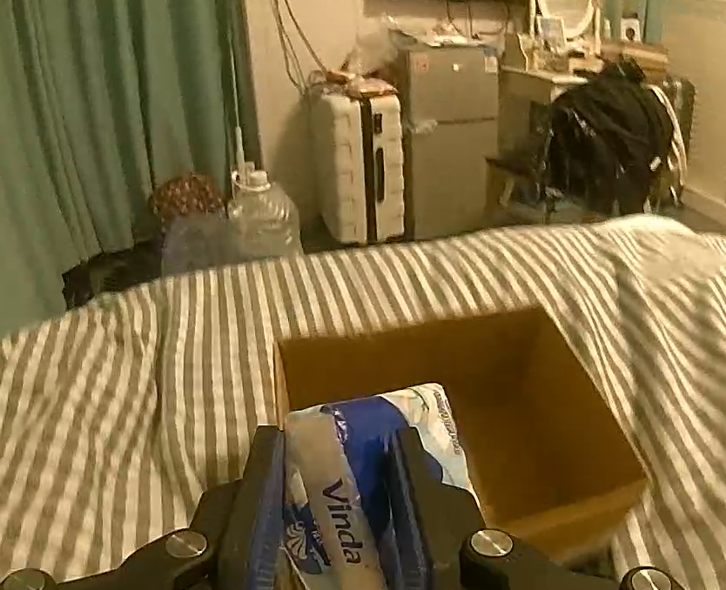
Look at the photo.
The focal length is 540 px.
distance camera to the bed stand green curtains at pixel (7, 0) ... 1511 millimeters
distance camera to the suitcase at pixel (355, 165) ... 1955 millimeters
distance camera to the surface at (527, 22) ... 2230 millimeters
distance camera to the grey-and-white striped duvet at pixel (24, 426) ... 326 millimeters
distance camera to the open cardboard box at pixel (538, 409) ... 434 millimeters
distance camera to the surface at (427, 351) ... 422 millimeters
